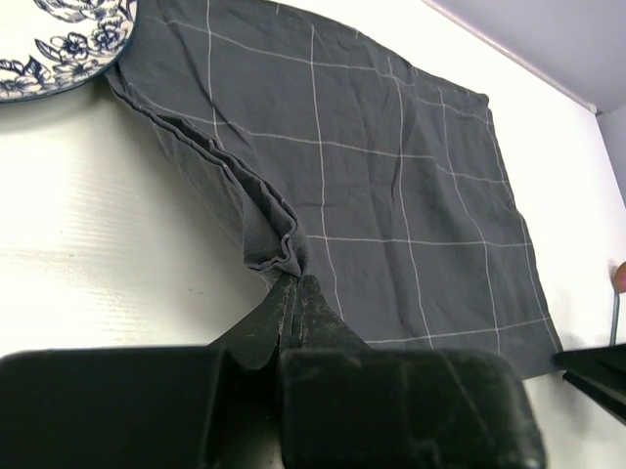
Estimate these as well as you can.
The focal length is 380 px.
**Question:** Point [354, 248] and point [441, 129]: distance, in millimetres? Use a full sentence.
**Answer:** The actual distance between point [354, 248] and point [441, 129] is close to 215 millimetres.

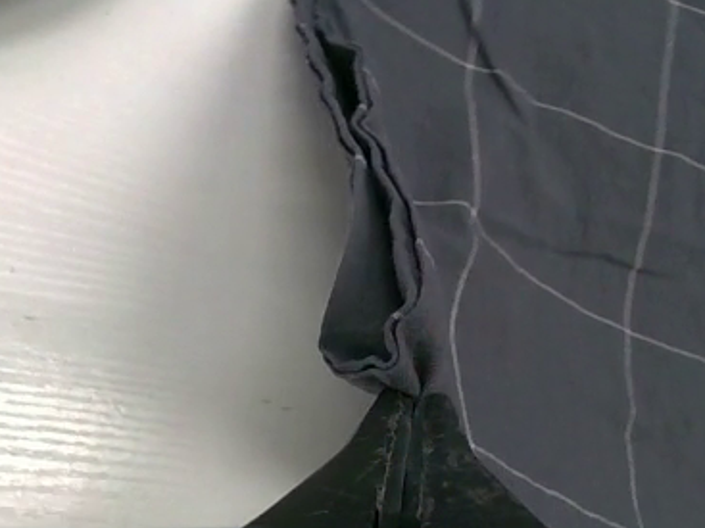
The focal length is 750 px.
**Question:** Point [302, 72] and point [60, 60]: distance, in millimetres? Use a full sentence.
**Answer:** The actual distance between point [302, 72] and point [60, 60] is close to 82 millimetres.

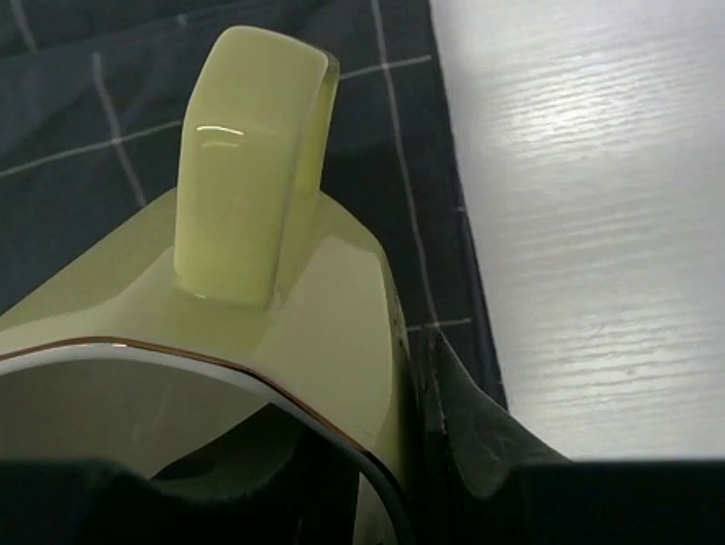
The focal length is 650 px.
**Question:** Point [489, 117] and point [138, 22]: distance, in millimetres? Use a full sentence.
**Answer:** The actual distance between point [489, 117] and point [138, 22] is close to 124 millimetres.

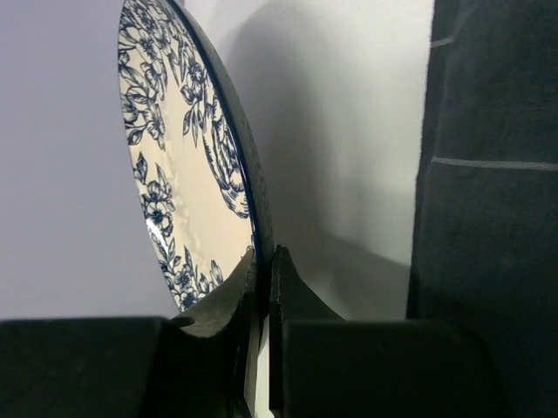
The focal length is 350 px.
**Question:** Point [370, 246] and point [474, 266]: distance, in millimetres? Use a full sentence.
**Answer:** The actual distance between point [370, 246] and point [474, 266] is close to 45 millimetres.

